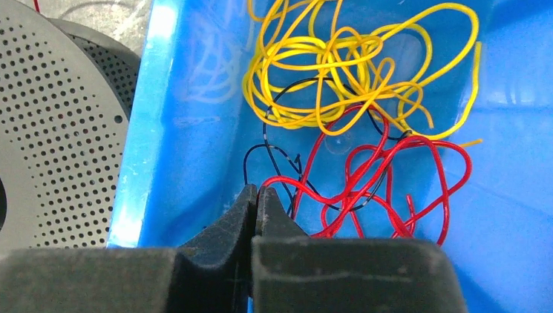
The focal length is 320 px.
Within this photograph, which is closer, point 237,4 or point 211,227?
point 211,227

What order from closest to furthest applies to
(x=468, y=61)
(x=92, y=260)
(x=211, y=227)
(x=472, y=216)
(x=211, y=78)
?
(x=92, y=260), (x=211, y=227), (x=211, y=78), (x=472, y=216), (x=468, y=61)

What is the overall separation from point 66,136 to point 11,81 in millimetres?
33

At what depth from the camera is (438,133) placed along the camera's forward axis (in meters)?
0.181

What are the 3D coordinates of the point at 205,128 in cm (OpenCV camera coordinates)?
(-3.0, -1.2, 13.8)

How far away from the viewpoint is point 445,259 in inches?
1.37

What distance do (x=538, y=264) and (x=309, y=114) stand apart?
120 millimetres

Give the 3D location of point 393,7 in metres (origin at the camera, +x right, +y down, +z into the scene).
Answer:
(0.067, -0.086, 0.184)

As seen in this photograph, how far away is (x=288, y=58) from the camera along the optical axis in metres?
0.190

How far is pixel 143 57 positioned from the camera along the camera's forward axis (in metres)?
0.090

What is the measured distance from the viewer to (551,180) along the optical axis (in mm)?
116

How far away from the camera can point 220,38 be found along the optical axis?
126 millimetres

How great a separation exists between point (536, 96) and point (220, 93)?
0.135m

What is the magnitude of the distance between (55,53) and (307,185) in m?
0.148

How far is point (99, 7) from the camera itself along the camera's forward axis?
0.199m

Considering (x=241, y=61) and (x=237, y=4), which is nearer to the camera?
(x=237, y=4)

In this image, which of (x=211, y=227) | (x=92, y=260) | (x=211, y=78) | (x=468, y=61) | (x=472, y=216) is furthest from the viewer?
(x=468, y=61)

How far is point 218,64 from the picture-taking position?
0.132 metres

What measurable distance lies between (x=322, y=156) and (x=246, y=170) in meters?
0.049

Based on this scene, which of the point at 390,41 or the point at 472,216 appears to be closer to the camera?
the point at 472,216

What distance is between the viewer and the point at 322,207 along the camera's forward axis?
206 millimetres

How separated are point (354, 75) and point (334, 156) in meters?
0.051

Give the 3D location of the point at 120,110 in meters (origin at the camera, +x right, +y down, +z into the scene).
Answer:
(-0.068, -0.020, 0.139)
